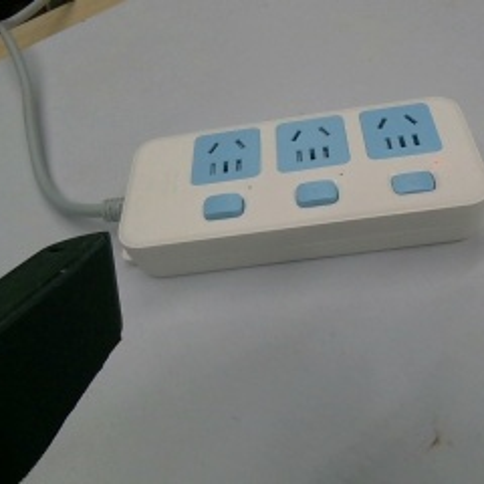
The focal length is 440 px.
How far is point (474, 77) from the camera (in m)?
0.265
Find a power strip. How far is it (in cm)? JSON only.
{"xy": [353, 180], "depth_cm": 19.5}
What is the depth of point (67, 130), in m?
0.293
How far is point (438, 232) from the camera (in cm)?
19.5
